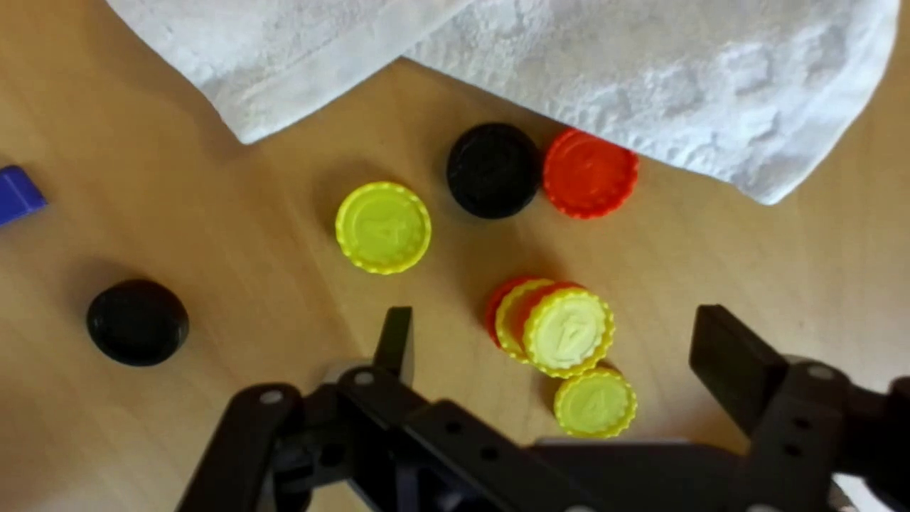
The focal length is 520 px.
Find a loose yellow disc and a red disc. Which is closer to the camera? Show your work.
Loose yellow disc: at (596, 404), depth ≈ 20.2 cm
Red disc: at (589, 174), depth ≈ 17.3 cm
Comparison: 17.3 < 20.2
Closer: red disc
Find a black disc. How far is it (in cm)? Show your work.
Position in the image: (493, 170)
Edge pixels: (458, 202), (530, 138)
Span in the image = √((530 - 458)² + (202 - 138)²) = 96 px
Actual span ≈ 3.1 cm
Distance from the camera = focal length × actual span / span in the image = 520 × 3.1 / 96 = 16.8 cm
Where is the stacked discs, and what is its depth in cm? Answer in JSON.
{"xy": [569, 331], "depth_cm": 17.3}
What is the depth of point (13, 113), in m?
0.164
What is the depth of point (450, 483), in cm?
8.3
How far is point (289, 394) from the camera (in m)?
0.108
